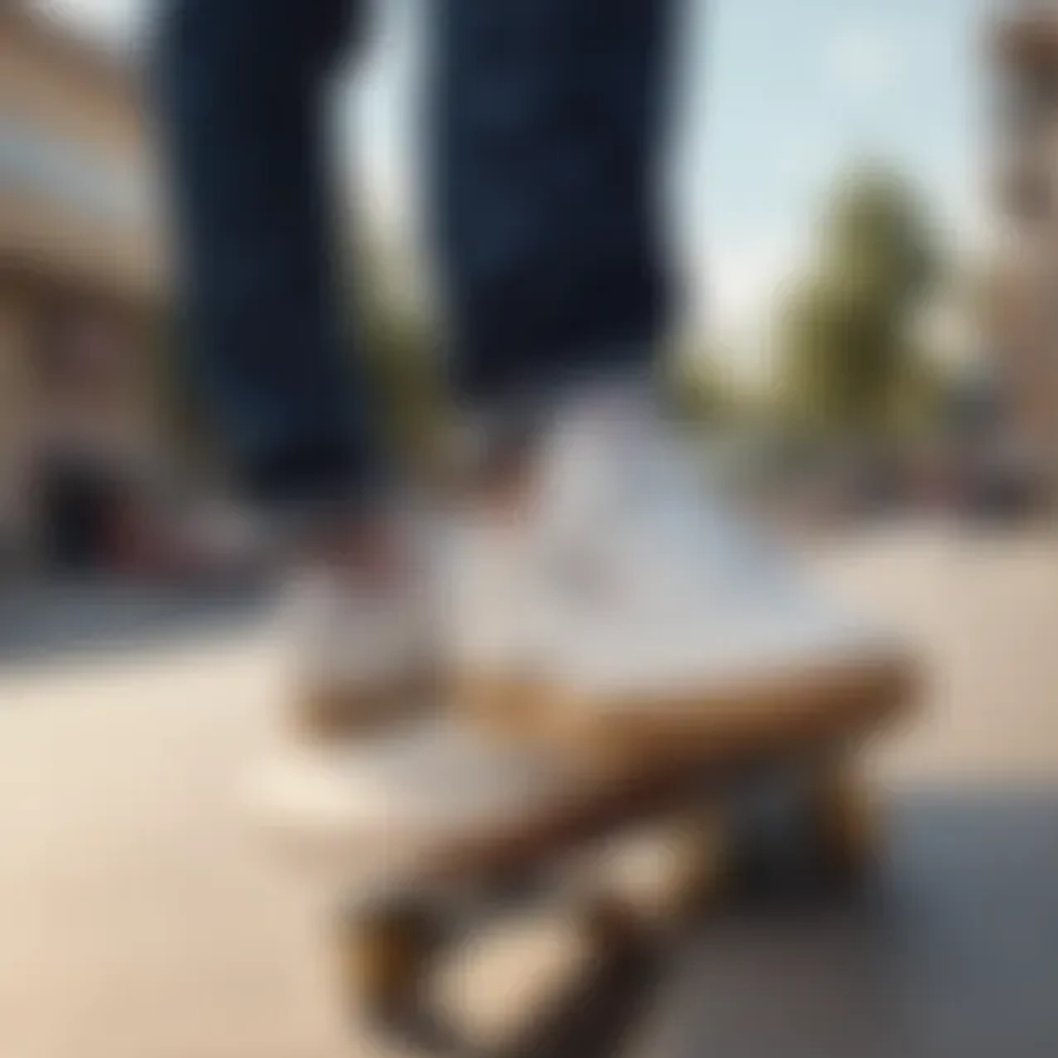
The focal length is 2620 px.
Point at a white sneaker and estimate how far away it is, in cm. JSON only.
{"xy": [664, 606], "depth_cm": 161.5}
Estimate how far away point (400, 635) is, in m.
1.783
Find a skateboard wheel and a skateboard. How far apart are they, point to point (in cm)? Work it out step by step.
Skateboard wheel: pixel (387, 960), depth: about 156.9 cm
Skateboard: pixel (564, 829), depth: about 159.7 cm
Difference in the image plane: about 13.0 cm
Depth difference = 159.7 - 156.9 = 2.8 cm
Distance = sqrt(difference in the image plane^2 + depth difference^2) = sqrt(13.0^2 + 2.8^2) = 13.3 cm
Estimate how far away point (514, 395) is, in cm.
164.8
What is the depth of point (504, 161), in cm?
160.0
